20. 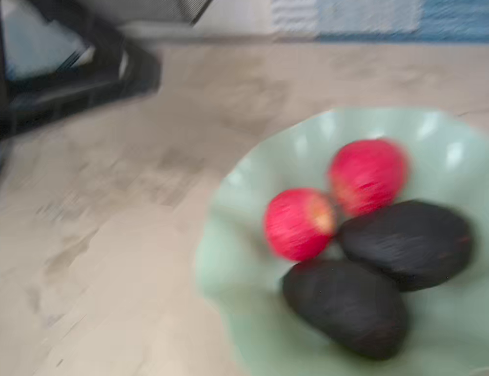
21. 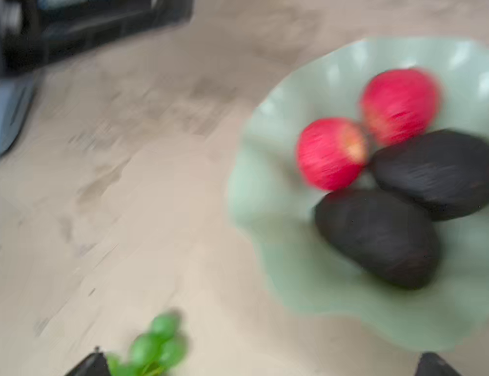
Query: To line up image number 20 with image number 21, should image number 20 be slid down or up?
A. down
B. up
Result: B
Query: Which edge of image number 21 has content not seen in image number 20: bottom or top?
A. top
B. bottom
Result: B
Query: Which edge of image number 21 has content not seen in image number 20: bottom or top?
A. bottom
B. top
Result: A
